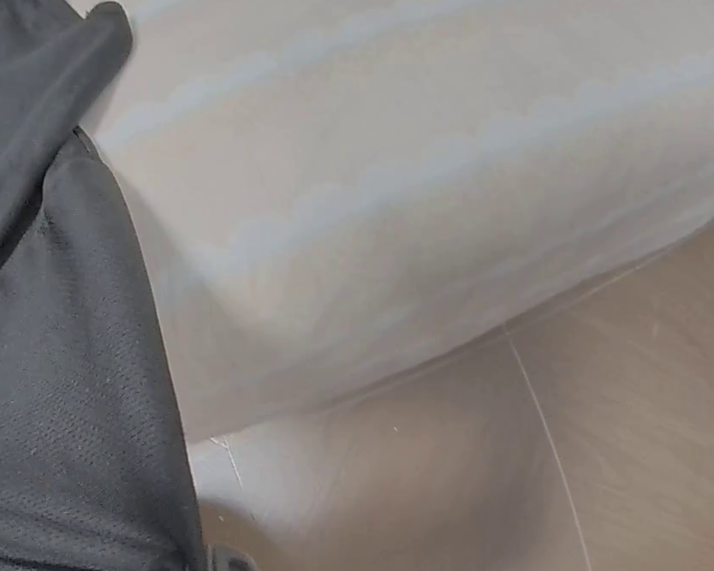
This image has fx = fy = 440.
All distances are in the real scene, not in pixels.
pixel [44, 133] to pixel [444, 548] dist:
58.7 centimeters.
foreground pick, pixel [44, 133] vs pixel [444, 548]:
Pixel [44, 133].
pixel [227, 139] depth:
18.1 centimeters.
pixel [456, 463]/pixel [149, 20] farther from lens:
Pixel [456, 463].
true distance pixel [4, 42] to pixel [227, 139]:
16.5 centimeters.
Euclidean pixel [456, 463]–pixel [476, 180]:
44.4 centimeters.
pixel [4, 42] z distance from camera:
18.6 centimeters.
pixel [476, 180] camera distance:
20.1 centimeters.
